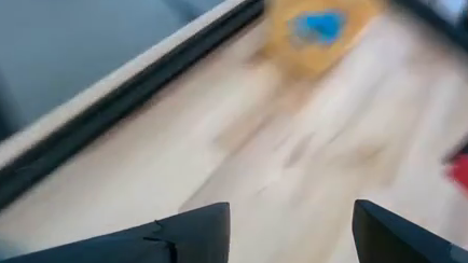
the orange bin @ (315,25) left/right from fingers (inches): right 2.3
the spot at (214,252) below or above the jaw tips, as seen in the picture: below
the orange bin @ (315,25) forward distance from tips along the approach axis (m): 0.370
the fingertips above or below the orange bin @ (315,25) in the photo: below
